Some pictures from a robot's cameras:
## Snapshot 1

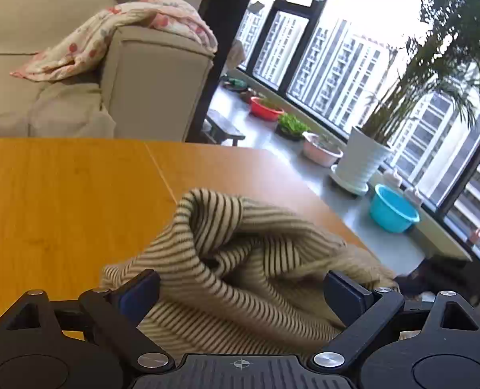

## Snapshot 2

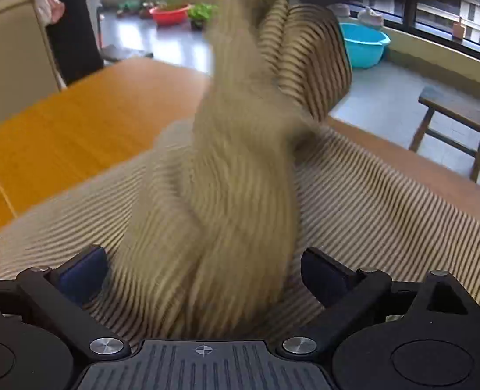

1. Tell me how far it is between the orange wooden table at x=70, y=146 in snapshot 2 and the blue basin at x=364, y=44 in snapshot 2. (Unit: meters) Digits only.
1.59
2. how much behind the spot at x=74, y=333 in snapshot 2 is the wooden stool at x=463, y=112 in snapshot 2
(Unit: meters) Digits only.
0.79
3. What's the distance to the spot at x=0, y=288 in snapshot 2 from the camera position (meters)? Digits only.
0.07
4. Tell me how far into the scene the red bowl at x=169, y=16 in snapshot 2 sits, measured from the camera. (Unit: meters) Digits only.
2.23
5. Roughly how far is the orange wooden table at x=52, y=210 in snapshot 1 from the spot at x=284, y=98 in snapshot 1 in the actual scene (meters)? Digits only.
2.91
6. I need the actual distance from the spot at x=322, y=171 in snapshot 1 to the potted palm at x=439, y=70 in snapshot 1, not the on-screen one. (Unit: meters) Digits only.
1.13
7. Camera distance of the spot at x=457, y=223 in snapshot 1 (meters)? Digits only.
1.70
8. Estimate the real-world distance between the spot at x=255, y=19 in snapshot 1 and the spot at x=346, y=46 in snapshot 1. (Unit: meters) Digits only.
1.49
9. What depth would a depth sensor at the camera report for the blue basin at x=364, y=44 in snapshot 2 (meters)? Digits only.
1.46
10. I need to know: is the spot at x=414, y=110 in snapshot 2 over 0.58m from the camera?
Yes.
